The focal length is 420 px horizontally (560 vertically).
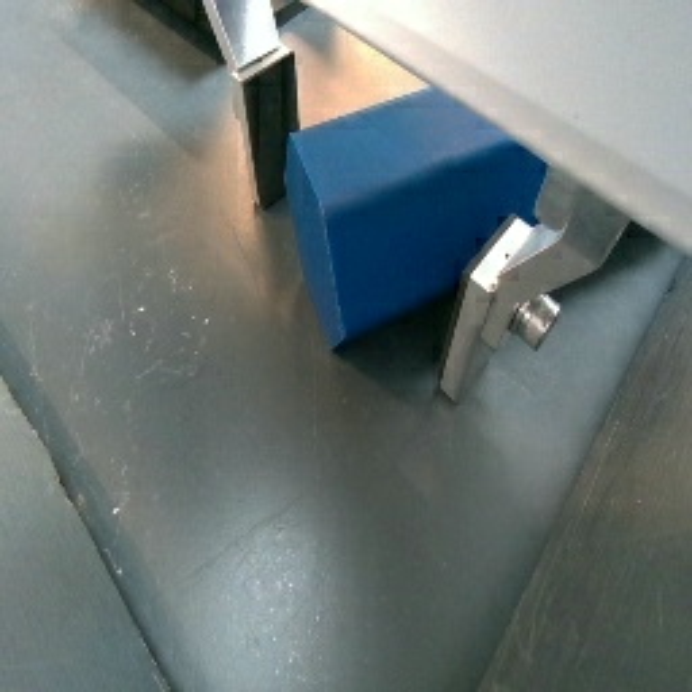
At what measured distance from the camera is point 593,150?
6.1cm

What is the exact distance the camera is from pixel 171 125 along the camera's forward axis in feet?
0.631

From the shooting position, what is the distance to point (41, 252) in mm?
160

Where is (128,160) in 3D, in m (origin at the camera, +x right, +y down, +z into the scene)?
(-0.091, -0.061, 0.182)

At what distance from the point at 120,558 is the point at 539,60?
0.125m

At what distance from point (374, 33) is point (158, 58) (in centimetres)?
18.3

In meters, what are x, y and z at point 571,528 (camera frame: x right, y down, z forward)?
(0.056, 0.033, 0.101)

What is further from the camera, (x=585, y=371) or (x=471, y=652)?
(x=585, y=371)

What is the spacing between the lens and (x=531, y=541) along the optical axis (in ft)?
0.361

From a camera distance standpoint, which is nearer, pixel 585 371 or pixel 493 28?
pixel 493 28

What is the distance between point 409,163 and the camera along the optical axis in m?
0.109

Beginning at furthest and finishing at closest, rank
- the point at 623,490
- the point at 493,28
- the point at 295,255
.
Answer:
the point at 295,255 > the point at 623,490 > the point at 493,28

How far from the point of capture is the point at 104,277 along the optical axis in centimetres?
15.3

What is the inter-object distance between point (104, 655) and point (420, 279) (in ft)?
0.340

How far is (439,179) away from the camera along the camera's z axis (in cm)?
11.1

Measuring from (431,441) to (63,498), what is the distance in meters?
0.098

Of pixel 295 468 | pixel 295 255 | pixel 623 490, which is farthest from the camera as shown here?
pixel 295 255

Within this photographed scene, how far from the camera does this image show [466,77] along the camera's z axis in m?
0.072

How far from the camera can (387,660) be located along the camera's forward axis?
99mm

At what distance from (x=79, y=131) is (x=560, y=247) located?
0.205 m

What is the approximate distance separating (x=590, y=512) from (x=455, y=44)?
0.278 ft

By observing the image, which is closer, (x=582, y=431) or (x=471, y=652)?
(x=471, y=652)

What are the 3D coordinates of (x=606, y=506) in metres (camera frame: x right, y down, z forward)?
(0.063, 0.029, 0.099)
